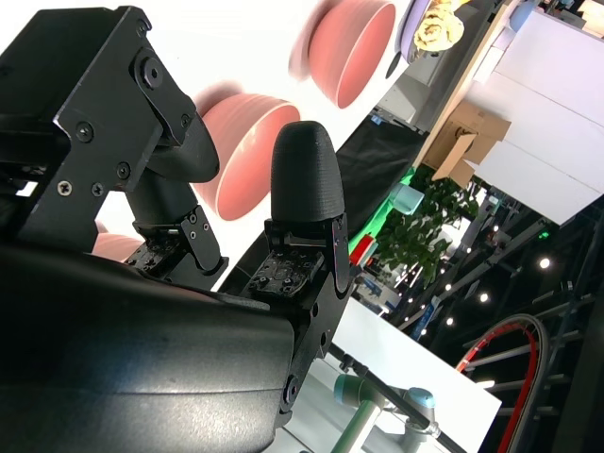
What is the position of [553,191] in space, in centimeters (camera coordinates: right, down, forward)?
(162.1, -24.7, 240.0)

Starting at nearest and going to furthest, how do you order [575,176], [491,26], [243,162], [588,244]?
[243,162] → [491,26] → [575,176] → [588,244]

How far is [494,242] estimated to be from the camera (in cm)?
503.5

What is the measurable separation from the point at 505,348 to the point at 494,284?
33.26 inches

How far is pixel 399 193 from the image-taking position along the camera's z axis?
111.5 cm

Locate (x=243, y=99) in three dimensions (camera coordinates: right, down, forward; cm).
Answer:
(-5.0, -10.5, 30.3)

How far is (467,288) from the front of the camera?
5.200 m

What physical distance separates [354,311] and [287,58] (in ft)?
8.314

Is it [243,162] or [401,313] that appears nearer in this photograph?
[243,162]

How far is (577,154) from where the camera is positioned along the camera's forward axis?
7.047ft

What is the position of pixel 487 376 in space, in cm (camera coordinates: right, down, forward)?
(244.5, 196.9, 493.5)

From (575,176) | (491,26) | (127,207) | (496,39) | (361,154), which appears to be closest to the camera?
(127,207)

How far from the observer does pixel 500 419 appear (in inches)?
165.79

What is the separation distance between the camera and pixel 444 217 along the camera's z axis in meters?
3.636

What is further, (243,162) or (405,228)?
(405,228)

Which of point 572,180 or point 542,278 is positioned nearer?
point 572,180

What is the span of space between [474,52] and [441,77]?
0.214 meters

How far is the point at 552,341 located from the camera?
13.320 feet

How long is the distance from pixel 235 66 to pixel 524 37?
6.951 feet

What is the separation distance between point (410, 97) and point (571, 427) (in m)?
3.363

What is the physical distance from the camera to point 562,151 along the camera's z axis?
2.175 metres

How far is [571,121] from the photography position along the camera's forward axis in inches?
79.95

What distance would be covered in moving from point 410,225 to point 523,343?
103.61 inches
